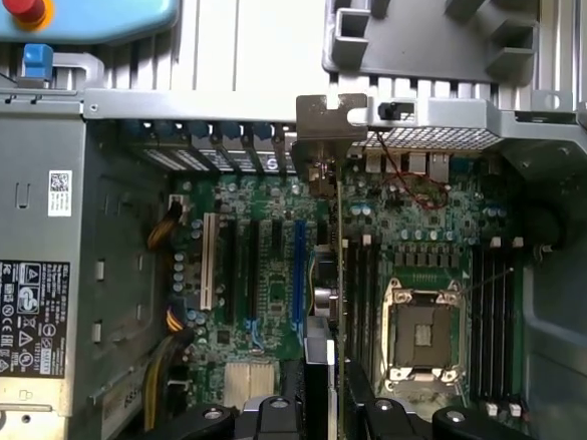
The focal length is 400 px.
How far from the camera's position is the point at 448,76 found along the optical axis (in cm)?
38.7

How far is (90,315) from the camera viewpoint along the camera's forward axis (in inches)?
9.09

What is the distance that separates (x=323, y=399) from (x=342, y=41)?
1.039 feet

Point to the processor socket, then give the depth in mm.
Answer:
(418, 331), 358 mm

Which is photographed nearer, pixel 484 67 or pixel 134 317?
pixel 134 317

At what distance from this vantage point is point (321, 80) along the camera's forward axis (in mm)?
391

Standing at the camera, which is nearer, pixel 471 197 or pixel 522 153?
pixel 522 153

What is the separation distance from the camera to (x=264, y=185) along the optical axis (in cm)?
36.6

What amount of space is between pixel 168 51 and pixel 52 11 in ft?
0.333

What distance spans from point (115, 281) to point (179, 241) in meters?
0.103

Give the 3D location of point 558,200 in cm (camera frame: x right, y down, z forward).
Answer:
(21.3, -1.5, 31.5)

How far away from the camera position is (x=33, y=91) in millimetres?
218

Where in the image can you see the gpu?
(336, 270)

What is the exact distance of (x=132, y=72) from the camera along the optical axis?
0.389 m

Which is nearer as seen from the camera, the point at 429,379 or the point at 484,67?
the point at 429,379

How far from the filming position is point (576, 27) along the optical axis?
39.5 cm

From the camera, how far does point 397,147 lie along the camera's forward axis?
33.1 centimetres

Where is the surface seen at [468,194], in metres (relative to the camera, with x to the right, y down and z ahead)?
(0.162, -0.023, 0.366)

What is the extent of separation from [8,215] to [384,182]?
11.26 inches
